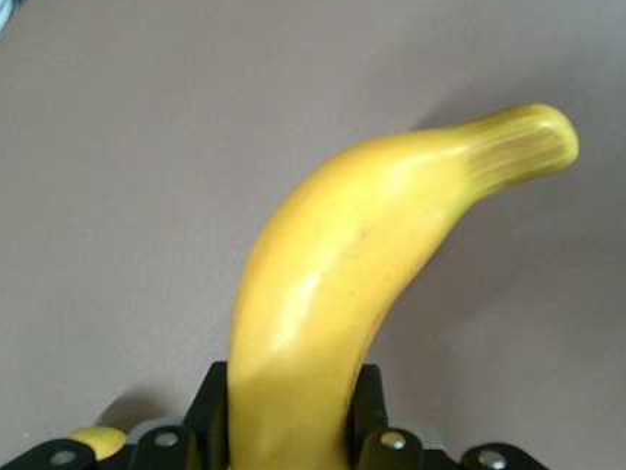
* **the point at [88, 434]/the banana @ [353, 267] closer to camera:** the banana @ [353, 267]
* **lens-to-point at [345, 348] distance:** 0.13 meters
